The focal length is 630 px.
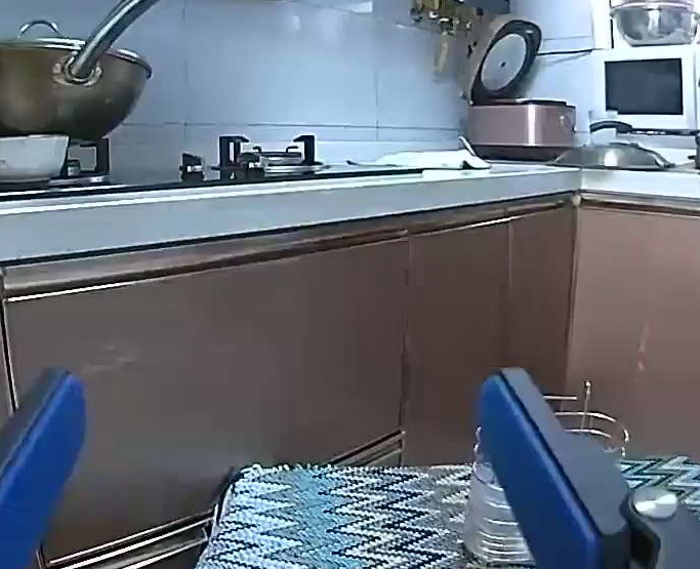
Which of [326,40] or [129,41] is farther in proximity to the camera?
[326,40]

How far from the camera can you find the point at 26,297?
0.520 meters

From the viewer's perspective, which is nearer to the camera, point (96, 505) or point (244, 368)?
point (96, 505)

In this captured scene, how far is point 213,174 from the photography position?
904 mm

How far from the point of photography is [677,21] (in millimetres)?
1555

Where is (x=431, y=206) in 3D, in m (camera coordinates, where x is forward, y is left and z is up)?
(0.918, -0.121, 0.113)

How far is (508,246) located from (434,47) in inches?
35.83

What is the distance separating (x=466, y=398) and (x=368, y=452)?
0.261m

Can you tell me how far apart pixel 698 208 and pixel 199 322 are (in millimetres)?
1010

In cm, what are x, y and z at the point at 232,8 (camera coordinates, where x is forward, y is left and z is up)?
(127.0, 25.3, 60.3)

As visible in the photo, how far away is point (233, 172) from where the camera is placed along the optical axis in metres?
0.922

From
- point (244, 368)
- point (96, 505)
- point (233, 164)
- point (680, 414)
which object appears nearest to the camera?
point (96, 505)

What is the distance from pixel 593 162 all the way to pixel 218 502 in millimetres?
1072

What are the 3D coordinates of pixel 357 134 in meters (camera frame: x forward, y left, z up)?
(1.613, -0.021, 0.389)

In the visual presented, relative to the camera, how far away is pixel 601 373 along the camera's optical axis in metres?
1.349

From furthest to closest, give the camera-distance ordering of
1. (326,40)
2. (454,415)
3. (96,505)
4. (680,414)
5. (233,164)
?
1. (326,40)
2. (680,414)
3. (454,415)
4. (233,164)
5. (96,505)

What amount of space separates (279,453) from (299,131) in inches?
35.20

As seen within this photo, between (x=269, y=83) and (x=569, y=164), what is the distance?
2.343 ft

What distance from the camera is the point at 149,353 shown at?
62.8 cm

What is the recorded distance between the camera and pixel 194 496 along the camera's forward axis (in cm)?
70.6

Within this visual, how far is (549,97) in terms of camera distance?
74.38 inches

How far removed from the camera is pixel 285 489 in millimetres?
717

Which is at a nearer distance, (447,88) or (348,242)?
(348,242)
